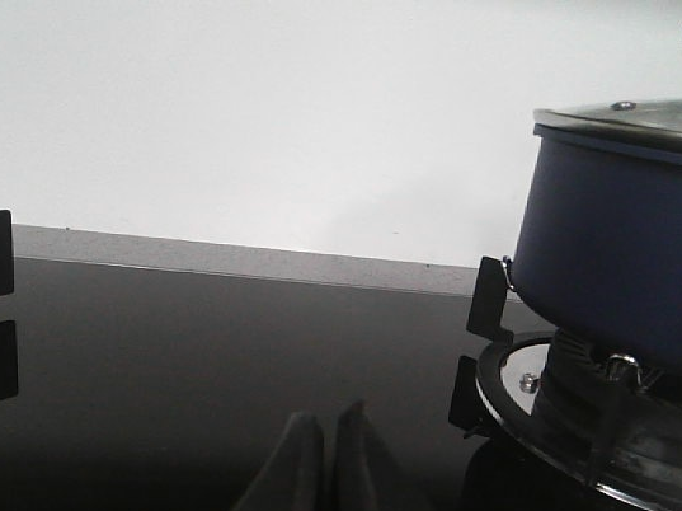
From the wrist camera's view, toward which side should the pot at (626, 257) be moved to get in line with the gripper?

Left

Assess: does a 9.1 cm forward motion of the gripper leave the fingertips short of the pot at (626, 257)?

Yes

